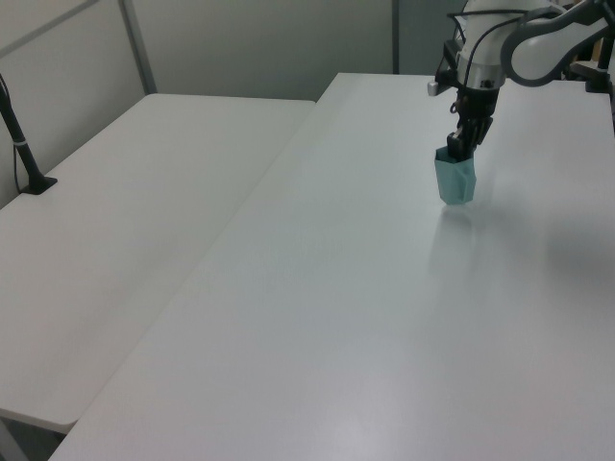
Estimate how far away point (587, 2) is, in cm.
86.8
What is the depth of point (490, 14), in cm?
98.7
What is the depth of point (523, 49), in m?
0.918
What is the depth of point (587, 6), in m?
0.866
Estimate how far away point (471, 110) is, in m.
1.107
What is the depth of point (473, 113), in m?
1.109
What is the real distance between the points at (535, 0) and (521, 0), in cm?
2.4
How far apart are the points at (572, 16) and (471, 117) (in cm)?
27.8
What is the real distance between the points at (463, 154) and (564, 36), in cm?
33.6
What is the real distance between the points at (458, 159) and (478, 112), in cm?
12.5
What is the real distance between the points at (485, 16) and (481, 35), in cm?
3.1
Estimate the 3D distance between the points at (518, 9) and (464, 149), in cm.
27.9
